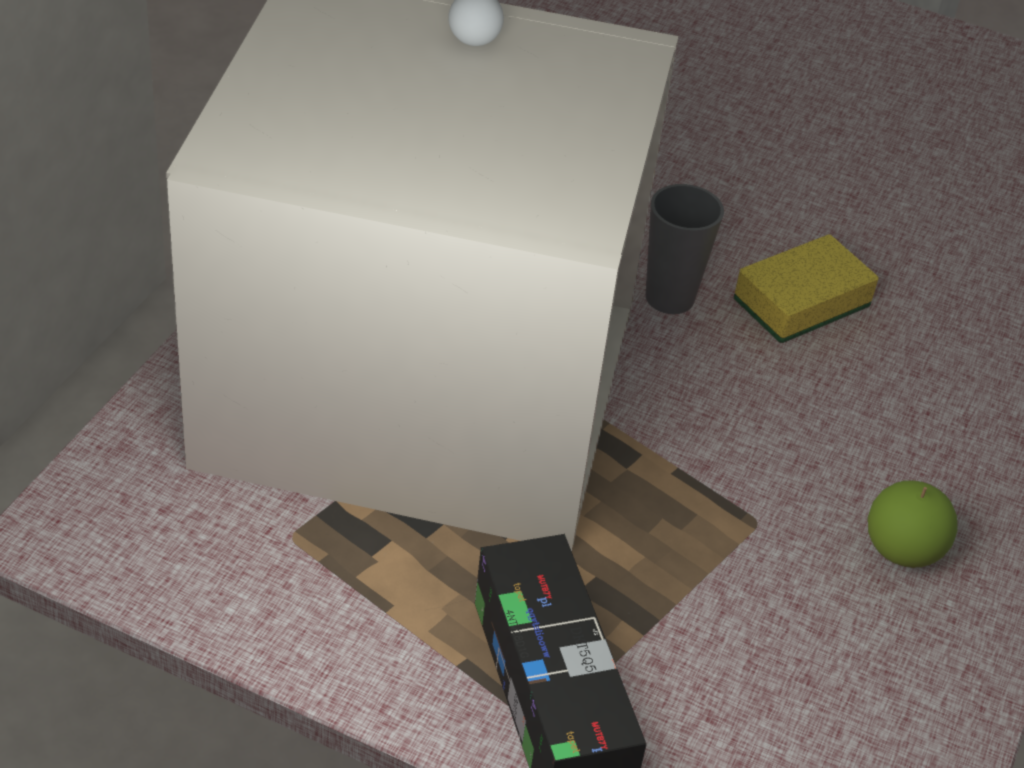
Checking: how far is the box at pixel <554, 658> from my camera right now?
Answer:
About 125cm.
How far off is the ball at pixel <476, 20> from whoever took this picture?
Answer:
About 136cm.
What depth does the camera see the sponge at pixel <805, 288> at?
Answer:
About 161cm.
Can you tell how far the cup at pixel <680, 245> is from the camera?
Answer:
About 156cm.
Find the real distance, not the image one, between the sponge at pixel <805, 288> and pixel <420, 551>.
Answer:
About 46cm.
what depth is pixel <543, 257> at
Answer:
About 122cm.
